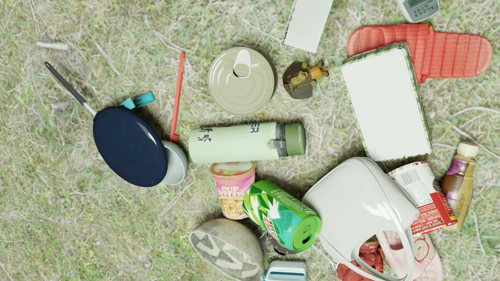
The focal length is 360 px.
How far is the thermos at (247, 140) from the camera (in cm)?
72.2
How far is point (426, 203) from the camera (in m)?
0.61
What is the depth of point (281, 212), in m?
0.64
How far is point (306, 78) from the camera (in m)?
0.65
